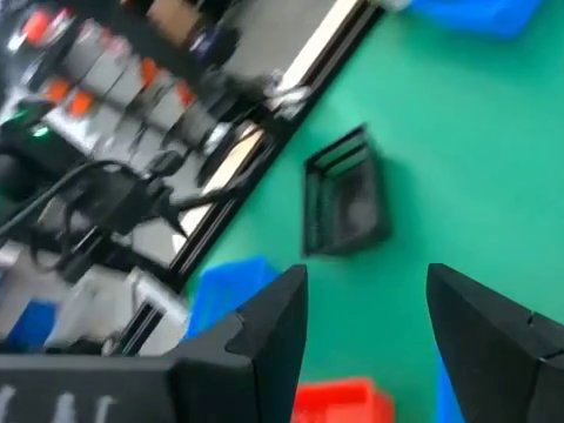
To land on the red basket located at (343, 401), should the black basket located at (346, 215) move up or down on screen?
Down.

Determine whether a 8 centimetres forward translation of the gripper moves the fingertips beyond the point level with the red basket located at (343, 401).
No.

